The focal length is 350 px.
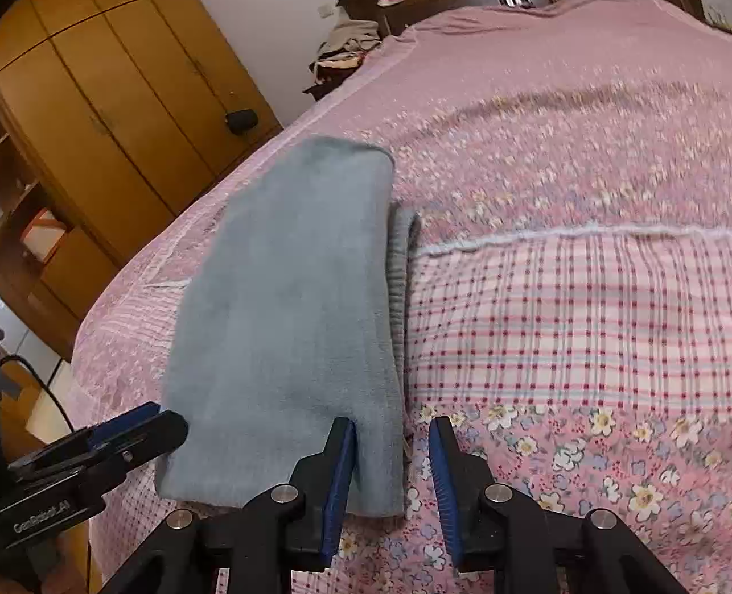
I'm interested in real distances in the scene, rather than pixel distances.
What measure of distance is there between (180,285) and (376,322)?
0.29 meters

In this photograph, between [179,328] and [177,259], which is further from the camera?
[177,259]

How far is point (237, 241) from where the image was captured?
0.21 meters

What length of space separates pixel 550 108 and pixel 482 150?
8.0 cm

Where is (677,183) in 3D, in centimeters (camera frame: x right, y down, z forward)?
(16.0, -6.7, 12.3)

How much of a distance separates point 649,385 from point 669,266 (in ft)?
0.18

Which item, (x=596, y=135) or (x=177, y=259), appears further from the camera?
(x=177, y=259)

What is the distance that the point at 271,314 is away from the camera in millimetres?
162

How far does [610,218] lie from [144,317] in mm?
421

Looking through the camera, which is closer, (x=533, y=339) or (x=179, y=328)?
(x=533, y=339)

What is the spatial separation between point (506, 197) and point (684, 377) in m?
0.13

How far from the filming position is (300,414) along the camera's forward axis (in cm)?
12.9

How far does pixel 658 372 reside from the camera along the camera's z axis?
82 mm

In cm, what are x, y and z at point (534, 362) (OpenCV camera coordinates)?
(5.8, 2.2, 11.0)

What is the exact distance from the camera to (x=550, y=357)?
0.352ft

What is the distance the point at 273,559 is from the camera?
5.3cm

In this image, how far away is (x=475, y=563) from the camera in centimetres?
5.4

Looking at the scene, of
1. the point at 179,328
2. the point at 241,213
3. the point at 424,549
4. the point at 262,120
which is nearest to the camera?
the point at 424,549

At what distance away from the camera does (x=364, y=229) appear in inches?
6.20

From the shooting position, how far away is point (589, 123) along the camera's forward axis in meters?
0.19

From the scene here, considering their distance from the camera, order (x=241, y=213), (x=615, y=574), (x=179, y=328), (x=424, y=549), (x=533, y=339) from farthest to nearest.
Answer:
(x=241, y=213)
(x=179, y=328)
(x=533, y=339)
(x=424, y=549)
(x=615, y=574)

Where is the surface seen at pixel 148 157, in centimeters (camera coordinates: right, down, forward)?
(-126.3, -83.9, 164.0)

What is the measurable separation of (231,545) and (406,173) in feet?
0.81
